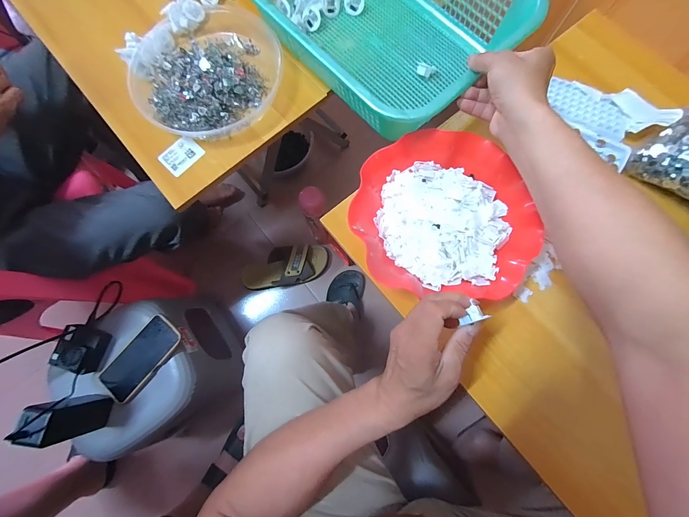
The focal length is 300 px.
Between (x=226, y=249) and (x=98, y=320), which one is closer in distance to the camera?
(x=98, y=320)

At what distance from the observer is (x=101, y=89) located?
512mm

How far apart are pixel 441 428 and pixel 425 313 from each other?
0.723 meters

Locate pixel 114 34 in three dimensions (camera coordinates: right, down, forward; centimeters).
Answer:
(-42.3, -41.3, 54.5)

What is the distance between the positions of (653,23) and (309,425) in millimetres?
776

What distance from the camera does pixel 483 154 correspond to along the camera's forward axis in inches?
15.38

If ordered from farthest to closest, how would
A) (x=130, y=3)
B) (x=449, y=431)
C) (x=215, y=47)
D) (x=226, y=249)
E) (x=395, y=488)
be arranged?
(x=226, y=249) → (x=449, y=431) → (x=130, y=3) → (x=215, y=47) → (x=395, y=488)

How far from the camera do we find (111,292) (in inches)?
24.67

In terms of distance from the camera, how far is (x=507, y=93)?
30.7cm

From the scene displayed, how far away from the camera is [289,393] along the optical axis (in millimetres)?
378

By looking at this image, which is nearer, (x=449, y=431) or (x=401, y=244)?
(x=401, y=244)

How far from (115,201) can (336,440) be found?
527 mm

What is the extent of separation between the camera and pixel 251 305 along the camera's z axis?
90.0 cm

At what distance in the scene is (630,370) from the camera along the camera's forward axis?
0.722ft

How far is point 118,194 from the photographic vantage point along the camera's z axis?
0.529 m

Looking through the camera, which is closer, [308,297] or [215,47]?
[215,47]

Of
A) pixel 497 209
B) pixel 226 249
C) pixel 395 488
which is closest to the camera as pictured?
pixel 497 209

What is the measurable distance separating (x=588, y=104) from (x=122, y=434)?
0.976 metres

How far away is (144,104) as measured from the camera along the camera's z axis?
1.530ft

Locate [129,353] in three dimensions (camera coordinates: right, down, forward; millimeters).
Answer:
(-424, 187, 583)

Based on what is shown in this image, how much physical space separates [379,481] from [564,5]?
851 millimetres

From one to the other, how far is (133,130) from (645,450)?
71.8 cm

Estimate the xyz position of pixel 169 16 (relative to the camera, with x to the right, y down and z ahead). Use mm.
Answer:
(-291, -402, 493)
